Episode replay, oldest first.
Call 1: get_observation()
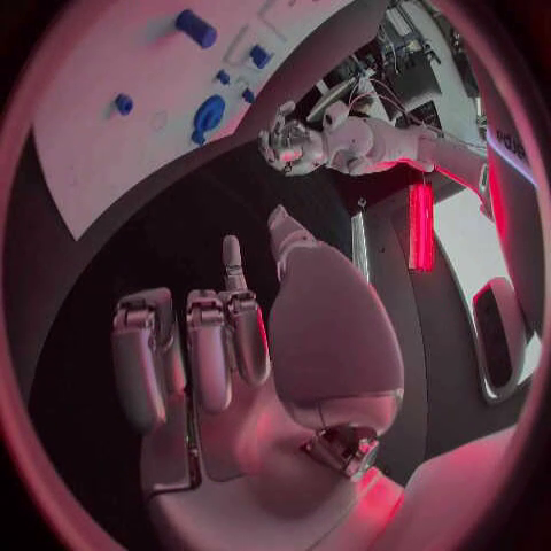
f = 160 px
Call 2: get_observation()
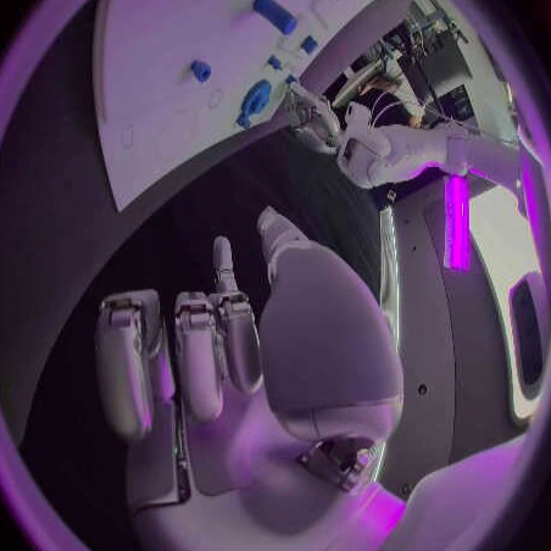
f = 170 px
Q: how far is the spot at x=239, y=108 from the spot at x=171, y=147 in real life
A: 13.3 centimetres.
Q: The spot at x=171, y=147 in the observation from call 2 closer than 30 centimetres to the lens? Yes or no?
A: Yes.
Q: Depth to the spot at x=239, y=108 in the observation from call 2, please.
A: 21.5 centimetres.
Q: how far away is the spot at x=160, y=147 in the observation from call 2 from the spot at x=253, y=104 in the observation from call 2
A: 16.6 centimetres.
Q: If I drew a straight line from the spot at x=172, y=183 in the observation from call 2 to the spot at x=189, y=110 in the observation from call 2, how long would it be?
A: 13.9 centimetres.
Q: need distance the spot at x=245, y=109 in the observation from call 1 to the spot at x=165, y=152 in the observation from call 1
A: 21.1 centimetres.
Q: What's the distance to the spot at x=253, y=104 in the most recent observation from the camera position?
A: 21.3 centimetres.
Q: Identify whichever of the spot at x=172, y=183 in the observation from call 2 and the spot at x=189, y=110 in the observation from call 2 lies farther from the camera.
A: The spot at x=172, y=183 in the observation from call 2.
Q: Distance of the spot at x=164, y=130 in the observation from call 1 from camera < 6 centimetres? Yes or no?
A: No.
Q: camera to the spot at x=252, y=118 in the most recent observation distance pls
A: 28.4 centimetres.
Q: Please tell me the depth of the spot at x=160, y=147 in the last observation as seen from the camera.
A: 13.4 centimetres.
